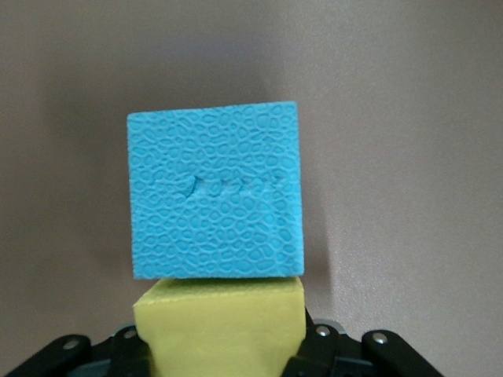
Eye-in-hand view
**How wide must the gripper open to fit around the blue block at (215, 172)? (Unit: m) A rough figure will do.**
Close to 0.06m.

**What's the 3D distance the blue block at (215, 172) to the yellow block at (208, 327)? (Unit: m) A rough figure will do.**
I get 0.05m.

